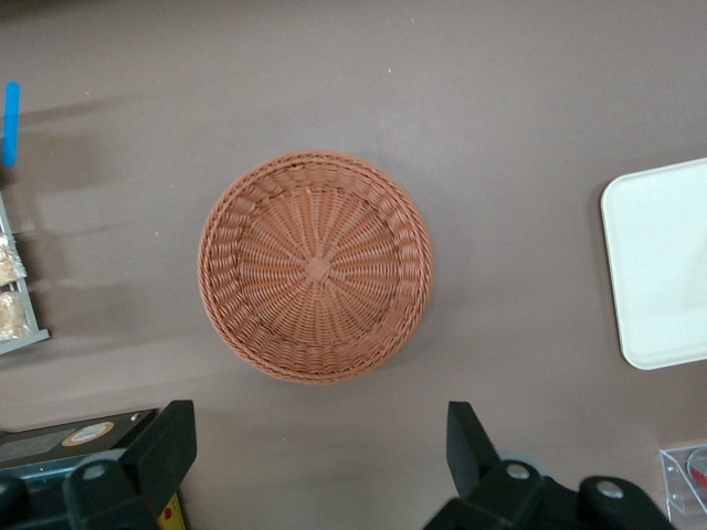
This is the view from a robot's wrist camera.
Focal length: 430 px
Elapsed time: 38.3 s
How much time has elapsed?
38.3 seconds have elapsed.
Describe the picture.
A round woven basket sits on a grey surface, with a white tray at the right, other items partly visible around the edges and black gripper fingers at the bottom.
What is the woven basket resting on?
A plain grey surface
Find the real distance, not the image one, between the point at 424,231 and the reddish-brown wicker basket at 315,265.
154 mm
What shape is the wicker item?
Round
